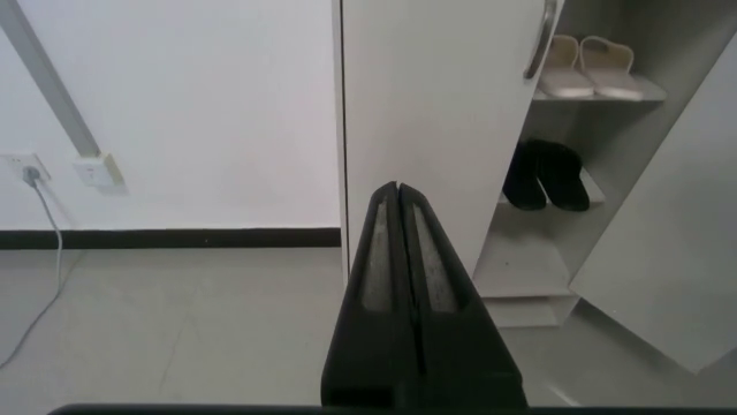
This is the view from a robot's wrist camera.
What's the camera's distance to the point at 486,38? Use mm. 397 millimetres
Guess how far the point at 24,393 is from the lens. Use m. 0.719 metres
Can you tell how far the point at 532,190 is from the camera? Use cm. 65.0 centimetres
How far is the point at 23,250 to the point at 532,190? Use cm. 118.9 centimetres
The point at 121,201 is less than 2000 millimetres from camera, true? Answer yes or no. yes
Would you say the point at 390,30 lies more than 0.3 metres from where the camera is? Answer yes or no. yes
